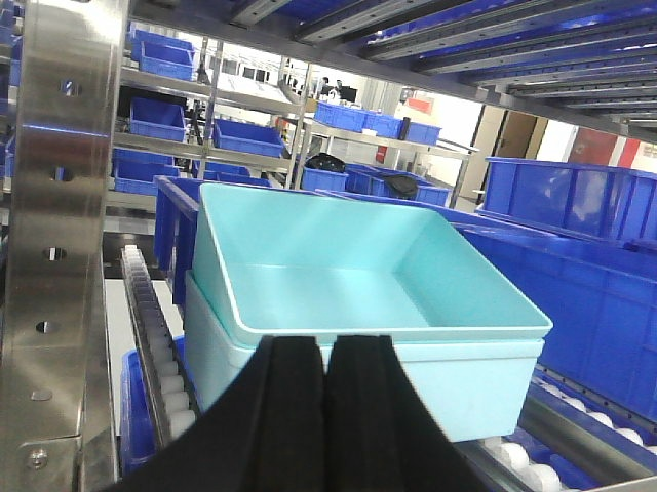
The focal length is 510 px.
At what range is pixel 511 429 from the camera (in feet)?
1.739

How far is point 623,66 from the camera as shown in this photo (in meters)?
0.869

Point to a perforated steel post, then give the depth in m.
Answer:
(62, 255), 0.312 m

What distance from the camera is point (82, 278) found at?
30.8 cm

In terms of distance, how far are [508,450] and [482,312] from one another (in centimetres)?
14.3

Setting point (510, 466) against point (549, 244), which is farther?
point (549, 244)

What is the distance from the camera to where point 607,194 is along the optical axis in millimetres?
1076

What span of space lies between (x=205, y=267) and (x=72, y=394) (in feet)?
0.535

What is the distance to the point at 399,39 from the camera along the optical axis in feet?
2.996

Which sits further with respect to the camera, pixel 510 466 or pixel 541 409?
pixel 541 409

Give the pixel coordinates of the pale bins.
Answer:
(472, 384)

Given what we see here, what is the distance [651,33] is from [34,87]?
812mm

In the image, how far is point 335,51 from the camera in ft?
3.328

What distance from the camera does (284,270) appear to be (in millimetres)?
653

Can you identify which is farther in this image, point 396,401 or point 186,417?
point 186,417

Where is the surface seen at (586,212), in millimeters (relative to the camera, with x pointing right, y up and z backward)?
(579, 24, -1096)

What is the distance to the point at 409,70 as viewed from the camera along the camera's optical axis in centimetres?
108.4

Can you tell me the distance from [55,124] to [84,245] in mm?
73

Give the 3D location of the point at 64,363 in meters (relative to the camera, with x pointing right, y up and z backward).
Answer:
(-0.161, -0.089, -0.327)
